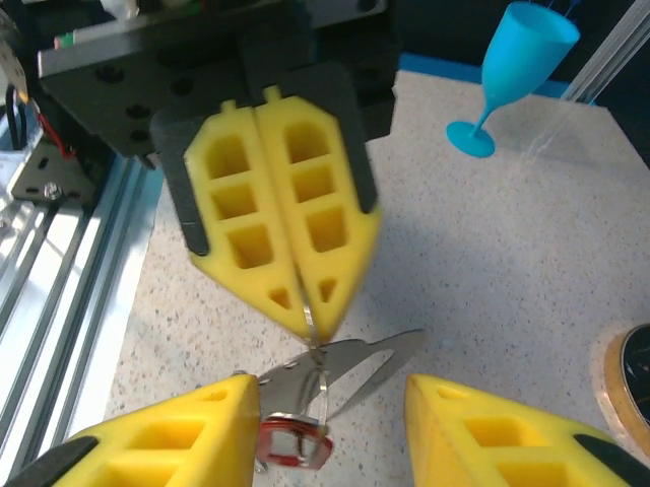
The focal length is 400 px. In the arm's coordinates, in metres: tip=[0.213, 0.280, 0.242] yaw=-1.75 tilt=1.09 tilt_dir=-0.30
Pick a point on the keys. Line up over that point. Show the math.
Keys: pixel (294, 443)
Going straight down, the gripper lands at: (313, 416)
Error right in the image ≈ -0.004 m
Error up in the image ≈ -0.006 m
Image right, in the arm's axes = (cos(yaw), sin(yaw)) = (cos(-1.75), sin(-1.75)) = (-0.178, -0.984)
Image up, in the arm's axes = (-sin(yaw), cos(yaw)) = (0.984, -0.178)
Move = error right · image right + error up · image up = -0.004 · (-0.178, -0.984) + (-0.006) · (0.984, -0.178) = (-0.005, 0.005) m
Target = tip + move = (0.213, 0.280) + (-0.005, 0.005) = (0.208, 0.285) m
Distance to move = √((-0.005)² + 0.005²) = 0.007 m
Lined up to begin with (within 0.02 m)? 0.007 < 0.02, so yes
